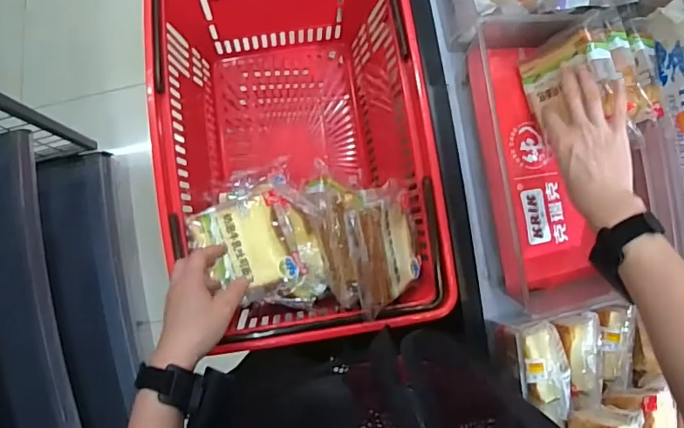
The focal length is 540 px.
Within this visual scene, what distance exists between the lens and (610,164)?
0.45 m

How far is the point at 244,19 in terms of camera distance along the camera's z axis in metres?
0.76

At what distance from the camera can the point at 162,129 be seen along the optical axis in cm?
60.9

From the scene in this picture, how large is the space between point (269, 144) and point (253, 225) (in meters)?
0.28

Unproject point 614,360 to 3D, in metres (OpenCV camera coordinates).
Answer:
(0.287, 0.157, 0.503)

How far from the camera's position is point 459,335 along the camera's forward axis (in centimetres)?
61.0

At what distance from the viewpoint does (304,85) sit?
869 millimetres

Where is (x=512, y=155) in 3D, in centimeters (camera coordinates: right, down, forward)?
(18.9, -6.6, 57.3)

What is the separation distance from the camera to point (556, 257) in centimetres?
57.7

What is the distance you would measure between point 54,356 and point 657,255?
3.122 ft

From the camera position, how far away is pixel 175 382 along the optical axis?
0.43 m

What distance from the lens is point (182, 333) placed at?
0.46m

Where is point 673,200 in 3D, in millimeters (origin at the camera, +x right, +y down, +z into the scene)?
(366, -15, 514)

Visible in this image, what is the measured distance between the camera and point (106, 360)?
1.14 m
